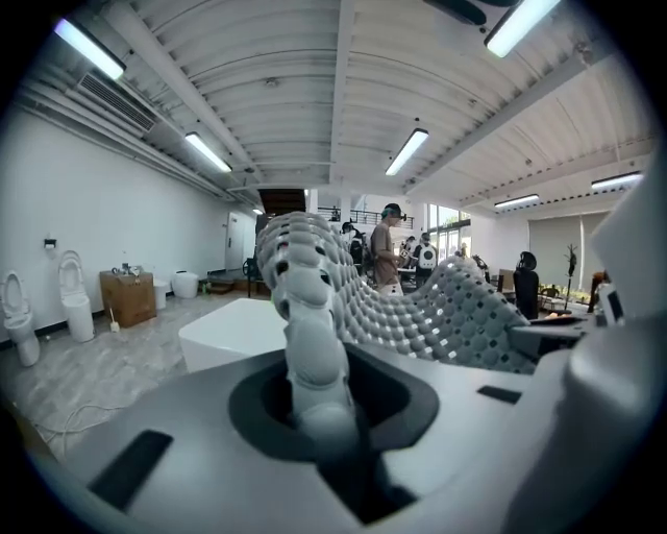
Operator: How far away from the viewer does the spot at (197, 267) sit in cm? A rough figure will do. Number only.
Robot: 314
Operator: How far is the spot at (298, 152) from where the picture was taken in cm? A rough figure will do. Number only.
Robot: 242
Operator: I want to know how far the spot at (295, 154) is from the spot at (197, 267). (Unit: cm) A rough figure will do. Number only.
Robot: 340
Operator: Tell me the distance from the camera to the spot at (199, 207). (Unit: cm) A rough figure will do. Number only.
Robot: 299
